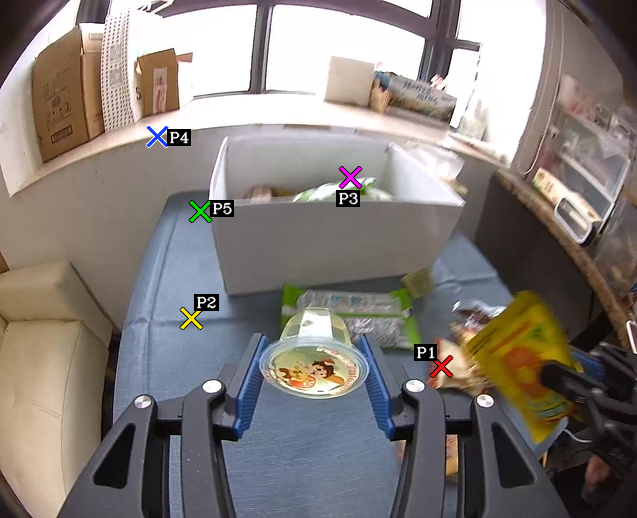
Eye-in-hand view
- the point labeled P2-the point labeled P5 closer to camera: point labeled P2
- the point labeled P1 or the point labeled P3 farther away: point labeled P3
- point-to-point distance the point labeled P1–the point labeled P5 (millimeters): 420
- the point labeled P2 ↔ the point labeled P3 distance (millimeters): 343
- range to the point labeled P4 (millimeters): 322
